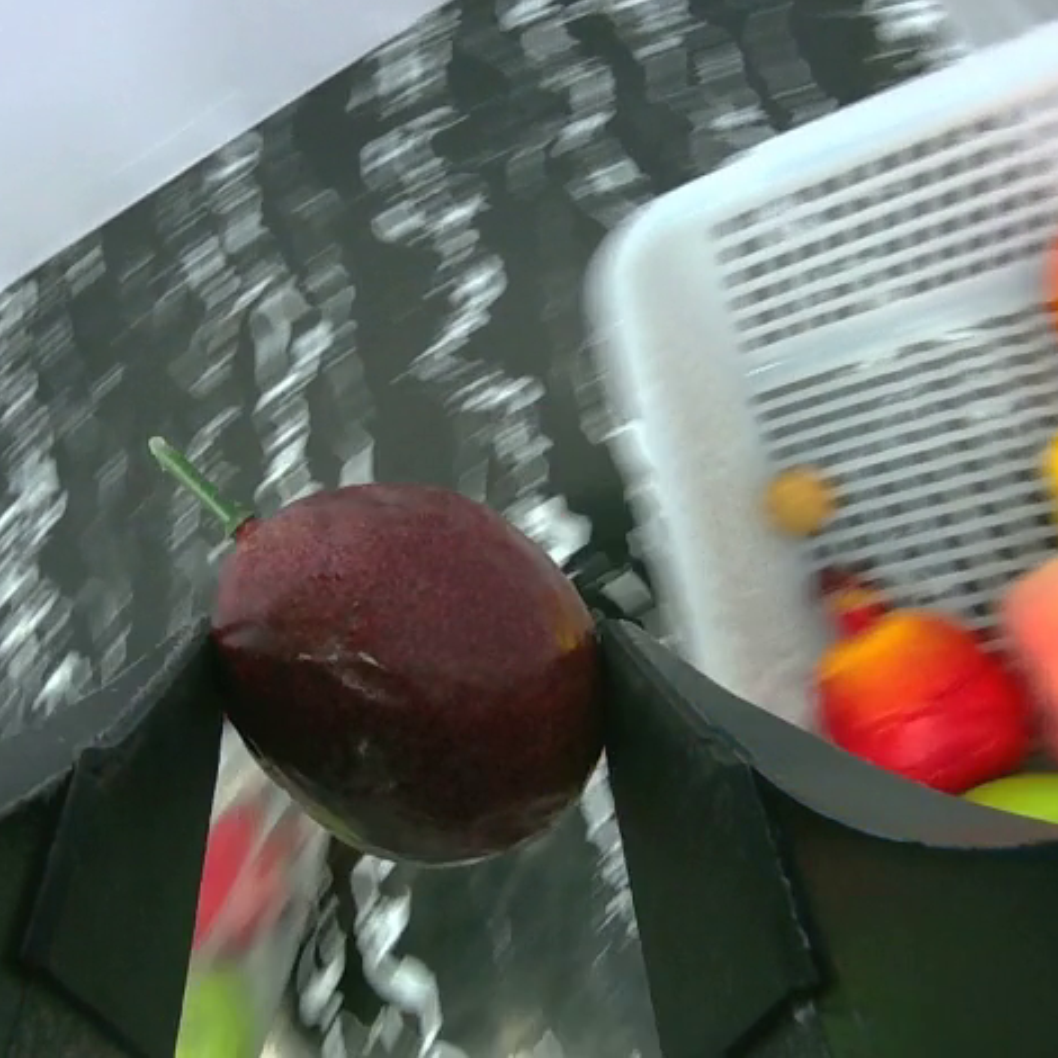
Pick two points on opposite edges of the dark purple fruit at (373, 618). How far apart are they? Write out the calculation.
True span ≈ 5.3 cm
Edges: (338, 834), (395, 485)
Span in the image = sqrt((395 - 338)^2 + (834 - 485)^2) = 354 px
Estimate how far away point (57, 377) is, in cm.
61.6
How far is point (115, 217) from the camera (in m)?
0.64
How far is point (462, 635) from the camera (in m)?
0.12
